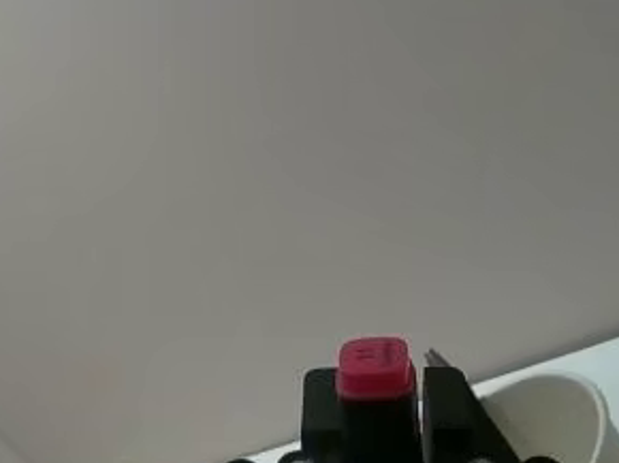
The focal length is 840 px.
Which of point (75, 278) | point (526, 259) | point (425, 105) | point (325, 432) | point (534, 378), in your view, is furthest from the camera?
point (75, 278)

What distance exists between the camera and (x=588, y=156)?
0.445 metres

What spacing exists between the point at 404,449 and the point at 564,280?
0.379 m

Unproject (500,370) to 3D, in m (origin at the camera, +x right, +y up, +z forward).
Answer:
(0.131, -0.095, 0.573)

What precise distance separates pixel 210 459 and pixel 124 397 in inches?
4.01

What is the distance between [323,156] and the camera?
1.721ft

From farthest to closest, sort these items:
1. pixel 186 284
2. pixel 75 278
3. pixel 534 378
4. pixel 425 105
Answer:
pixel 75 278 > pixel 186 284 > pixel 425 105 > pixel 534 378

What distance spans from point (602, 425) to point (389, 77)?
10.27 inches

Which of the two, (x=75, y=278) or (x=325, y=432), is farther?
(x=75, y=278)

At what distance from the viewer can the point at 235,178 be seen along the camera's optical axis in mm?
570

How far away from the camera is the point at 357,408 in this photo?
0.148m

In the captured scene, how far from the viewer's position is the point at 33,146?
644mm

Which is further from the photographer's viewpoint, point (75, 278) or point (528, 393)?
point (75, 278)

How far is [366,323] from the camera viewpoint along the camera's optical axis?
1.974 feet

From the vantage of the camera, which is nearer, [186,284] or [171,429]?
[186,284]

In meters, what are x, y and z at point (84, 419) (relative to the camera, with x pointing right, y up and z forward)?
(-0.234, -0.195, 0.881)

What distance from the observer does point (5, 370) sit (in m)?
0.890

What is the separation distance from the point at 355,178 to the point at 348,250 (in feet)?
0.200

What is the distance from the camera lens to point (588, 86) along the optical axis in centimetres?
42.1

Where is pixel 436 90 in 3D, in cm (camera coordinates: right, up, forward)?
(7.0, 7.8, 46.2)

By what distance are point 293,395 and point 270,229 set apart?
0.569ft

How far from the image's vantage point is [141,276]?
0.685 m

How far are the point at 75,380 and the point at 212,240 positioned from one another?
12.07 inches
